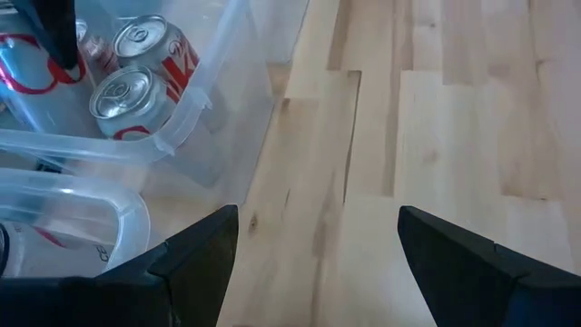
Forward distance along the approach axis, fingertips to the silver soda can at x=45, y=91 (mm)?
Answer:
142 mm
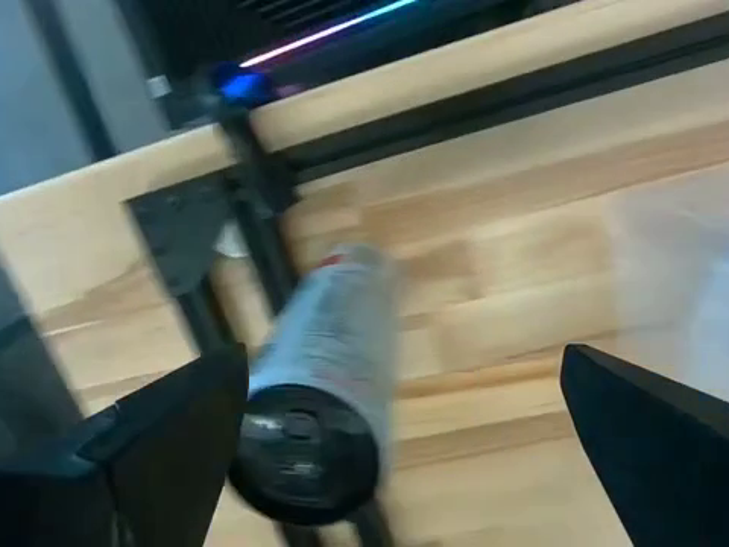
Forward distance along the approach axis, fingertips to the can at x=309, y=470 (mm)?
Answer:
28 mm
